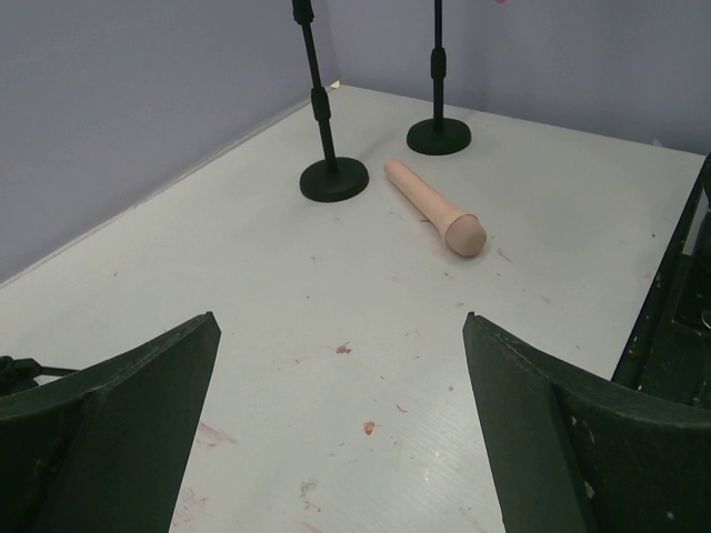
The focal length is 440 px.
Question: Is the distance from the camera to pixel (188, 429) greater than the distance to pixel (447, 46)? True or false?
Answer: False

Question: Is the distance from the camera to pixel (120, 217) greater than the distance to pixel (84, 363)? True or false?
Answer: True

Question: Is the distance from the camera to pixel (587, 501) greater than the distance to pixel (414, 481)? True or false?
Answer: False

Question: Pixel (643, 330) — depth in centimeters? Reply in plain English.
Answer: From the lens, pixel (643, 330) is about 43.7 cm away.

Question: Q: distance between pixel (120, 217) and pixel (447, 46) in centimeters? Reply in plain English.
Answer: Going straight from pixel (120, 217) to pixel (447, 46) covers 66.2 cm.

